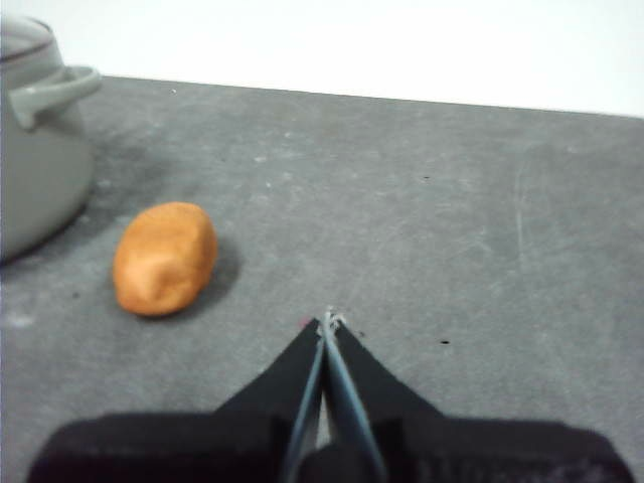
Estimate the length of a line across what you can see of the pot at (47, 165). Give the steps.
True span: about 15.3 cm
Edges: (50, 30), (50, 233)
Span in pixels = 233 - 30 = 203 px
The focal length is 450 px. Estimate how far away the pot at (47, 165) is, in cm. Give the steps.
Distance = focal length * true span / span in pixels = 450 * 15.3 / 203 = 33.9 cm
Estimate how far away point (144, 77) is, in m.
0.751
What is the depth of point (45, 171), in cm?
32.1
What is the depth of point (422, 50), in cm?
67.5
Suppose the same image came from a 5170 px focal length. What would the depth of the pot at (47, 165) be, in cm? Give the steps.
Distance = focal length * true span / span in pixels = 5170 * 15.3 / 203 = 389.7 cm
